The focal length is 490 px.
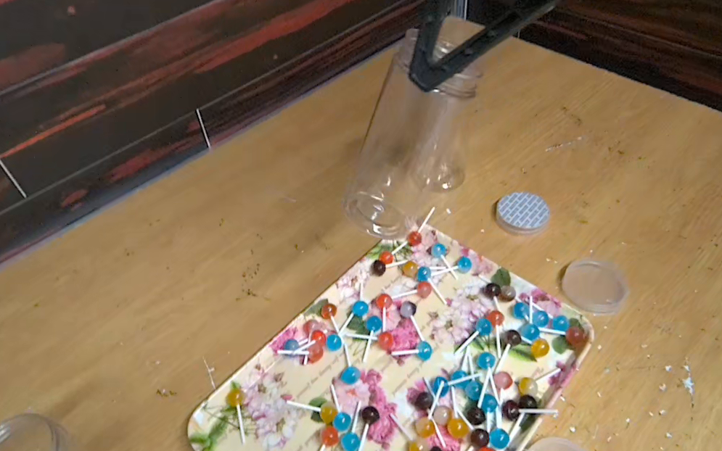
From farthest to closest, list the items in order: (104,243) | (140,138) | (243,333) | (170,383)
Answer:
1. (140,138)
2. (104,243)
3. (243,333)
4. (170,383)

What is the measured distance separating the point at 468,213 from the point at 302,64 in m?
0.36

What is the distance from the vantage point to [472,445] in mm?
361

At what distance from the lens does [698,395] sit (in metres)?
0.38

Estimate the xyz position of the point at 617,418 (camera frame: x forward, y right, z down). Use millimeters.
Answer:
(372, 198, 141)

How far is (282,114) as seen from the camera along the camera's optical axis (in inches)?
27.43

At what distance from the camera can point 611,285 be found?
1.501ft

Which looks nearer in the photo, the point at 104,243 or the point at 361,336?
the point at 361,336

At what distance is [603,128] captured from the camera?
620 millimetres

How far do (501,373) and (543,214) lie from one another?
0.19 m

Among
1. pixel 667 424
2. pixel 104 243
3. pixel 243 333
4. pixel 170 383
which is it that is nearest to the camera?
pixel 667 424

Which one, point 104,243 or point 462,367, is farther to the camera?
point 104,243

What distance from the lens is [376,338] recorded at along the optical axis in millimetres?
429

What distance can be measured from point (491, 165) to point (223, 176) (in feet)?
1.08

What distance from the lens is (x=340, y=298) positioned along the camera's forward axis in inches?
18.30

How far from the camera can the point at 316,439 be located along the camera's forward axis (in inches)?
14.65

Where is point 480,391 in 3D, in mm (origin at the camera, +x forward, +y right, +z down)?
(388, 96, 126)

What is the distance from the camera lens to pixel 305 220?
0.55 metres

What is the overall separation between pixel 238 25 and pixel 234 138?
5.31 inches

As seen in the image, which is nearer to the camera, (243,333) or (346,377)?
(346,377)

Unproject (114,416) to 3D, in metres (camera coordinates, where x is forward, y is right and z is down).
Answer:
(0.402, -0.210, 0.153)

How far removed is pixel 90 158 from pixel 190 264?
0.624 ft

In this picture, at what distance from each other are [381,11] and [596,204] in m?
0.47
